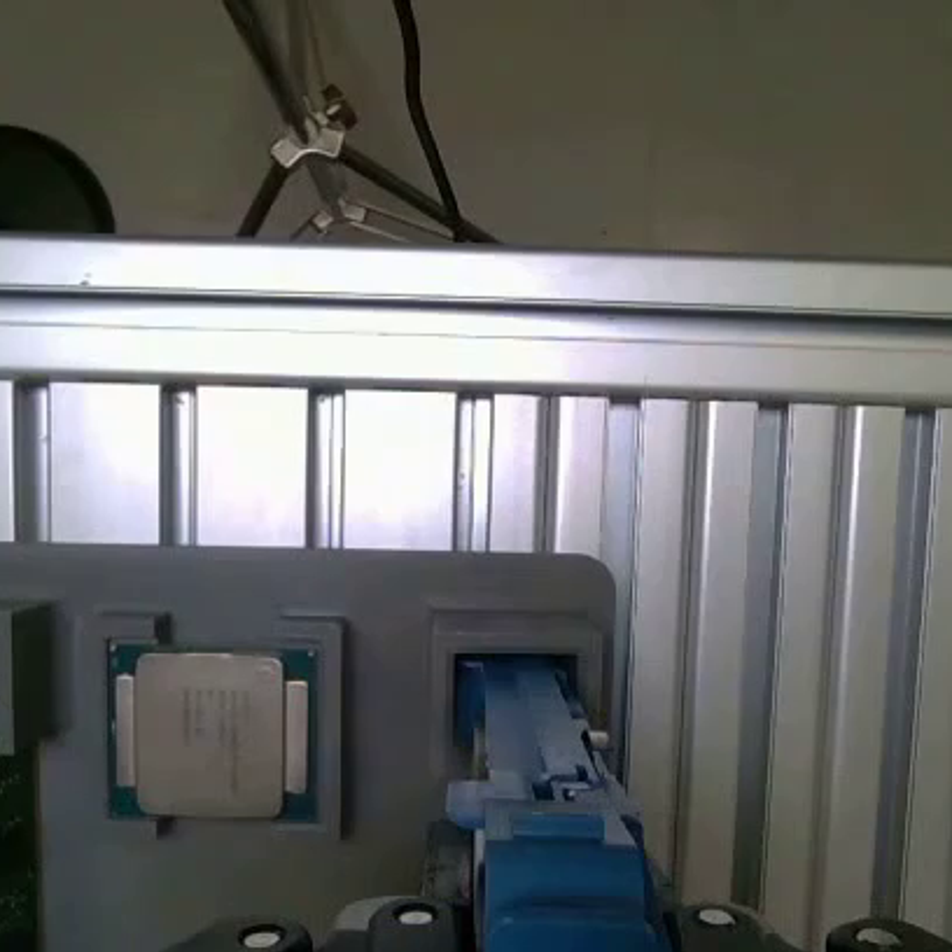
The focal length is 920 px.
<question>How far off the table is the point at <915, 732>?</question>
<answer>It's 0 mm up.</answer>
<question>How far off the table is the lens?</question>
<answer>It's 246 mm up.</answer>
